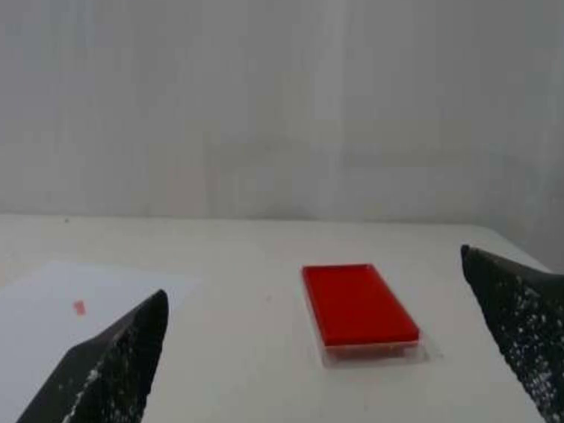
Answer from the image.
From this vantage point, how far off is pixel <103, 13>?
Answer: 22.6 in
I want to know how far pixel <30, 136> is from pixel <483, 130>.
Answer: 29.9 in
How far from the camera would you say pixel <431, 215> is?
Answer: 24.8 in
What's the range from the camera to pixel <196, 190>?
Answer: 25.2 in
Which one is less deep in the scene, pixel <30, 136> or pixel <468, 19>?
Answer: Pixel <468, 19>
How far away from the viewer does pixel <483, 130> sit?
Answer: 22.7 in
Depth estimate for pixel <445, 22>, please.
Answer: 21.2 in
